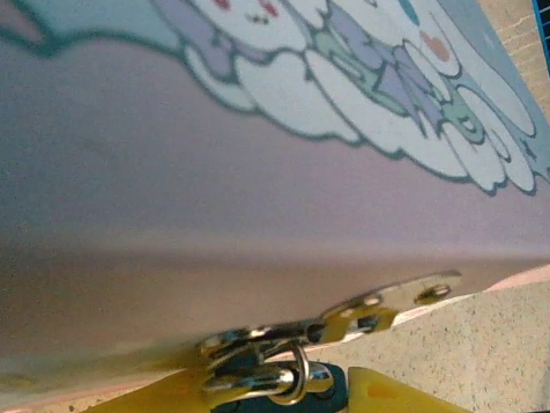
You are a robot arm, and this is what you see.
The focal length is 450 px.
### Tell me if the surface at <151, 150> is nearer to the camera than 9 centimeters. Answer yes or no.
yes

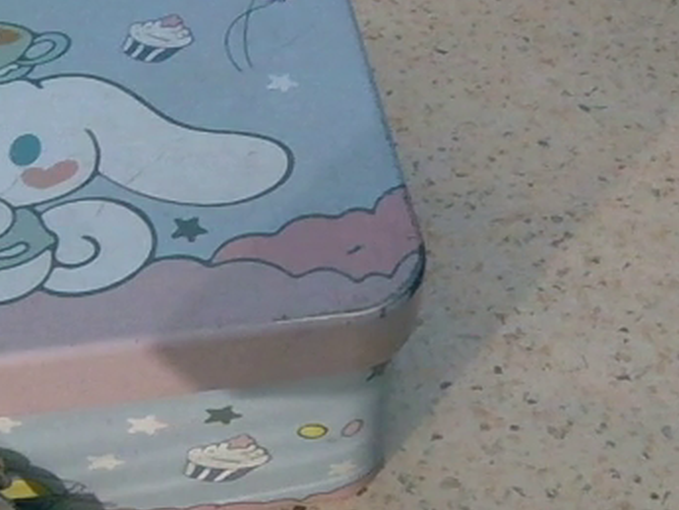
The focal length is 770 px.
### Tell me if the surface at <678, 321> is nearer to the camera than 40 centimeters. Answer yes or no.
yes

